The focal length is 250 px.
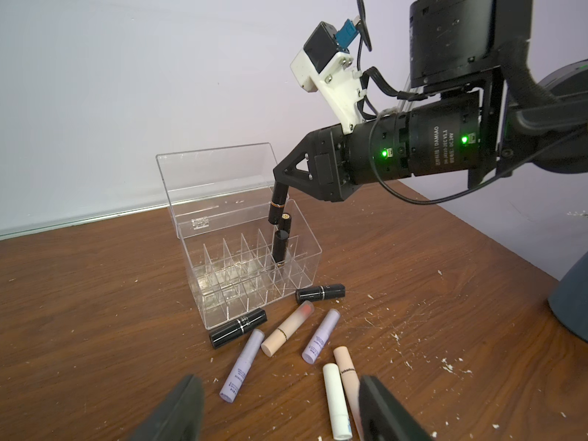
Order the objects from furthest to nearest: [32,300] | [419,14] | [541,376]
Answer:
[541,376]
[32,300]
[419,14]

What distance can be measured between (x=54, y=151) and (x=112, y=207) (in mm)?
122

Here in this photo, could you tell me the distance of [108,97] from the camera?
1.289 feet

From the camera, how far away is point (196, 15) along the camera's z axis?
0.402 metres

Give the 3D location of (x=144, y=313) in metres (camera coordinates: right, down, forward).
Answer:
(-0.205, 0.119, 0.317)

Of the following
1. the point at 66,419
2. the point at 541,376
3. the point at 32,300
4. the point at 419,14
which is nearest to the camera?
the point at 419,14

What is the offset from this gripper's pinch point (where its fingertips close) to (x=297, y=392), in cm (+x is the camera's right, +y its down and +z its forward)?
(0.9, 12.8, 18.2)

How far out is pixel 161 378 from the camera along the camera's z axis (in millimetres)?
260

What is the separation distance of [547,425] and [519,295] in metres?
0.223

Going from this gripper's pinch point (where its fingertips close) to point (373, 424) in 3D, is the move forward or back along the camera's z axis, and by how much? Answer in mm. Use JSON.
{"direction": "back", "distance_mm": 17}

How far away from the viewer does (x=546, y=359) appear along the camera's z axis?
37.2cm

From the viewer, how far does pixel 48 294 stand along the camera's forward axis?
31.4 centimetres

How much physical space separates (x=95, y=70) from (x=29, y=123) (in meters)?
0.124

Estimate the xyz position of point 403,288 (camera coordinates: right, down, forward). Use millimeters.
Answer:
(186, 111, 432)

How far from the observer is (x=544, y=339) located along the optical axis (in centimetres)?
40.1

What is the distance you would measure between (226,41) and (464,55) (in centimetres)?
39.3

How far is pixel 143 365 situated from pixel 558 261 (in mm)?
774

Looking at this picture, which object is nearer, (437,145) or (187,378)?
(187,378)

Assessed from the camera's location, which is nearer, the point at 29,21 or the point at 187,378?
the point at 187,378

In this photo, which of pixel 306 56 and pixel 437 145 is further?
pixel 306 56

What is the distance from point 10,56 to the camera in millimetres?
315

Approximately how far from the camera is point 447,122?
0.205 meters

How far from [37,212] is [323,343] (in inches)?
21.03

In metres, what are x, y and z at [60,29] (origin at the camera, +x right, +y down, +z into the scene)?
(-0.313, -0.238, 0.330)

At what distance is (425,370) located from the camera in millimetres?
324

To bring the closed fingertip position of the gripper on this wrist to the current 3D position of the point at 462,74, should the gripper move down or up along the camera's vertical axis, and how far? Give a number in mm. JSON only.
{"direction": "up", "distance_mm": 150}

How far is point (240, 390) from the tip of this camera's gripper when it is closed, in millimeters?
220
